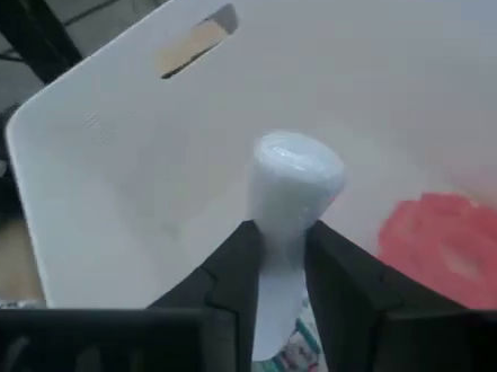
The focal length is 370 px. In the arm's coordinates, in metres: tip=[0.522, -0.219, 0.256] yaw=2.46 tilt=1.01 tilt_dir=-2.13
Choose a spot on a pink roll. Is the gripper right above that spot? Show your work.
Pink roll: pixel (463, 248)
Spot straight below the gripper: (281, 233)
Error right in the image ≈ 0.128 m
Error up in the image ≈ 0.074 m (as if seen from straight overhead; perspective puts the point's pixel below the landing spot)
Image right, in the arm's axes = (cos(yaw), sin(yaw)) = (cos(2.46), sin(2.46)) = (-0.777, 0.630)
Image up, in the arm's axes = (-sin(yaw), cos(yaw)) = (-0.630, -0.777)
Move = error right × image right + error up × image up = 0.128 × (-0.777, 0.630) + 0.074 × (-0.630, -0.777) = (-0.146, 0.023) m
Target = tip + move = (0.522, -0.219) + (-0.146, 0.023) = (0.376, -0.196) m
Length of the move = √((-0.146)² + 0.023²) = 0.148 m
Lined up (within 0.02 m)? 0.148 ≥ 0.02, so no
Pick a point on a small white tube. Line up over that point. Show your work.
Small white tube: pixel (290, 186)
Spot straight below the gripper: (281, 233)
Error right in the image ≈ 0.004 m
Error up in the image ≈ 0.009 m
Image right, in the arm's axes = (cos(yaw), sin(yaw)) = (cos(2.46), sin(2.46)) = (-0.777, 0.630)
Image up, in the arm's axes = (-sin(yaw), cos(yaw)) = (-0.630, -0.777)
Move = error right × image right + error up × image up = 0.004 × (-0.777, 0.630) + 0.009 × (-0.630, -0.777) = (-0.009, -0.004) m
Target = tip + move = (0.522, -0.219) + (-0.009, -0.004) = (0.513, -0.223) m
Length of the move = √((-0.009)² + (-0.004)²) = 0.010 m
Lined up to begin with (within 0.02 m)? 0.010 < 0.02, so yes
